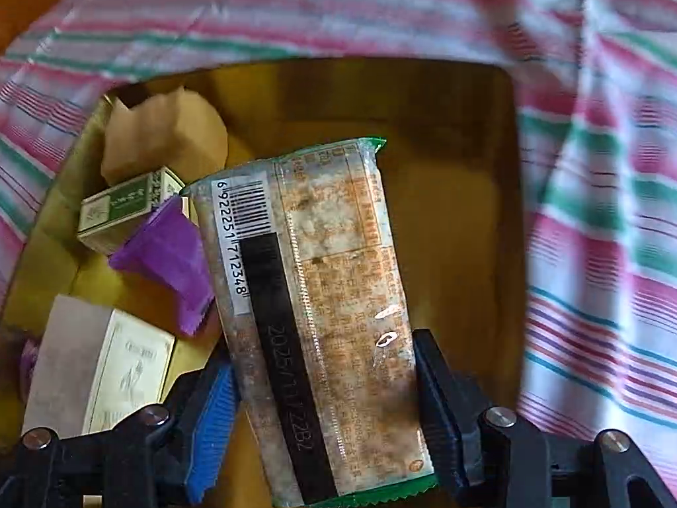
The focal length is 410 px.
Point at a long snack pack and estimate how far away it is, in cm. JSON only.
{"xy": [314, 282], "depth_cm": 9.9}
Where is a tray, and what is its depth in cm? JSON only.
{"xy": [467, 136], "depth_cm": 21.9}
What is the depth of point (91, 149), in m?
0.25
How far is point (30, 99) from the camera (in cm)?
39.5
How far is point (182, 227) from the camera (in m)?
0.21
